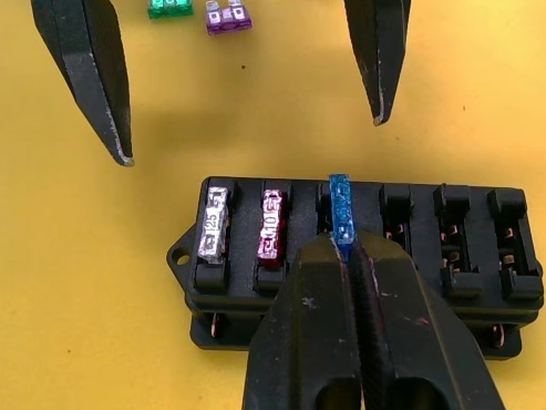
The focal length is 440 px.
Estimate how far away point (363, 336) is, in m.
0.069
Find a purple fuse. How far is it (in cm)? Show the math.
Pixel: (229, 20)
Endpoints: (206, 18), (247, 11)
Size in pixels = sqrt((247 - 206)^2 + (18 - 11)^2) = 42 px
Actual size: about 1.8 cm
Depth = focal length * actual size / size in pixels = 440 * 1.8 / 42 = 18.9 cm
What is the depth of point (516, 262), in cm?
12.0
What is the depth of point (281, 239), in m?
0.119
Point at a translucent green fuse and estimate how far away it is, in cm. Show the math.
Pixel: (165, 4)
Endpoints: (150, 2), (191, 0)
Size in pixels = sqrt((191 - 150)^2 + (2 - 0)^2) = 41 px
Actual size: about 1.7 cm
Depth = focal length * actual size / size in pixels = 440 * 1.7 / 41 = 18.2 cm
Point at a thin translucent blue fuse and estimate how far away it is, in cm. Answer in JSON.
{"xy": [342, 215], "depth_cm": 10.6}
